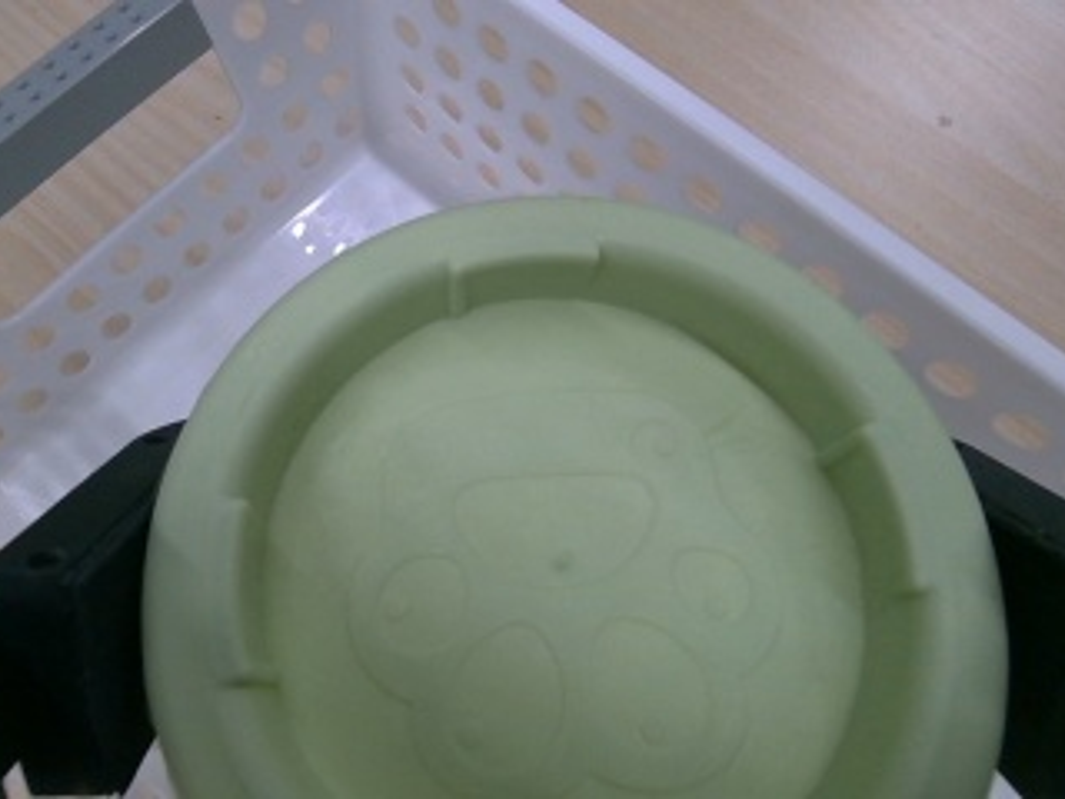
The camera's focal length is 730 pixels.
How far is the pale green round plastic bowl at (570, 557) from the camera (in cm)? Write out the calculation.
Actual size ≈ 7.8 cm
Opposite edges: (161, 499), (973, 499)
Size in the image = 973 - 161 = 812 px
Depth = focal length × actual size / size in the image = 730 × 7.8 / 812 = 7.0 cm
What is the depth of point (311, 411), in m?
0.076
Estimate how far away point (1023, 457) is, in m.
0.129
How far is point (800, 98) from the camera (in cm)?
22.4
